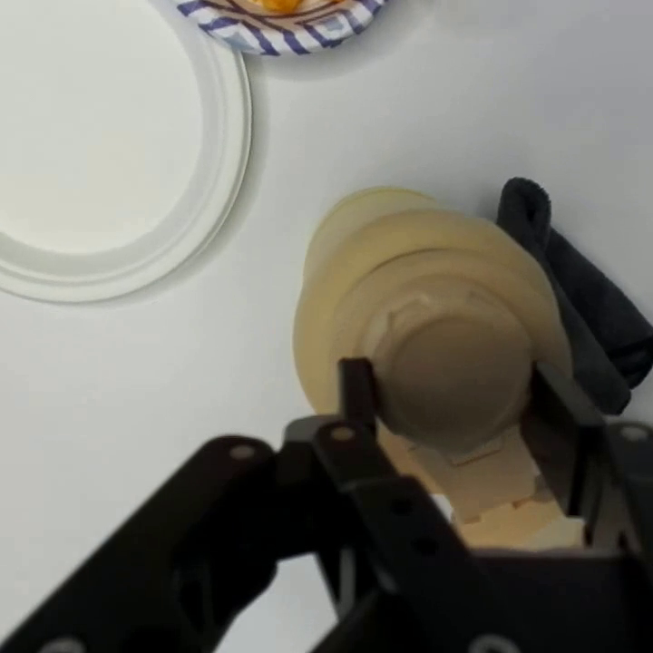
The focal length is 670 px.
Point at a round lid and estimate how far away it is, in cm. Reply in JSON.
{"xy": [446, 336], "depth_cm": 15.2}
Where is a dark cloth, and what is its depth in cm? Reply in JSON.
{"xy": [615, 341], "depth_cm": 39.8}
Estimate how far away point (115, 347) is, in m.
0.427
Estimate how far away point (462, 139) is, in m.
0.389
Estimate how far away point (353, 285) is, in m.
0.197
